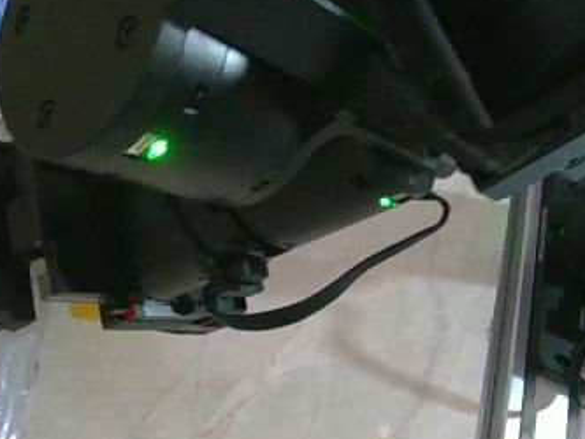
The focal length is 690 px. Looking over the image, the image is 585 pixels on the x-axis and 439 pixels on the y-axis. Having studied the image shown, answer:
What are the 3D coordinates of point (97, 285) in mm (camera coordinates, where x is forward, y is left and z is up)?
(222, 64, -22)

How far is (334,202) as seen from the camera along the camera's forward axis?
19.6 cm

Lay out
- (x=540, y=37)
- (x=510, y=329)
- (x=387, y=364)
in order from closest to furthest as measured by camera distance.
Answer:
1. (x=540, y=37)
2. (x=387, y=364)
3. (x=510, y=329)

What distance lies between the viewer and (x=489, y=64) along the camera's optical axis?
0.168m

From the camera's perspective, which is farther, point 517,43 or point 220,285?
point 220,285

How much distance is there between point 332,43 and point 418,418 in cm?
28.6

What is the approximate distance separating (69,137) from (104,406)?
0.751ft

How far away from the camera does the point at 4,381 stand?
28.2cm

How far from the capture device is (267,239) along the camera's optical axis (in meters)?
0.214

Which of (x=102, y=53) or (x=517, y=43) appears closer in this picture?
(x=102, y=53)

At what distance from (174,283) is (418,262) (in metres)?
0.240

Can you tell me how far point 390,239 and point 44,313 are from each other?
8.49 inches

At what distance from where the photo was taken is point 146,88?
0.127 metres

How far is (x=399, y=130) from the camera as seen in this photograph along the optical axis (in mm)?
172

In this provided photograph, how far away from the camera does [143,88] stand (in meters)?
0.126

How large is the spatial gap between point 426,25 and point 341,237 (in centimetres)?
27.3

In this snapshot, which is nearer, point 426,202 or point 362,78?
point 362,78

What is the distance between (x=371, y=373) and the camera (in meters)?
0.390

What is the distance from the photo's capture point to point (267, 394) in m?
0.362

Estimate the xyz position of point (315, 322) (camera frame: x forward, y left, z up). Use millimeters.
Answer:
(394, -12, -59)

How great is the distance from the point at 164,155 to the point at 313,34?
0.126 ft

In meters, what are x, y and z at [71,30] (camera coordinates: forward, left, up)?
(0.139, 0.045, 0.038)

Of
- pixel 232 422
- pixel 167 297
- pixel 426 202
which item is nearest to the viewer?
pixel 167 297
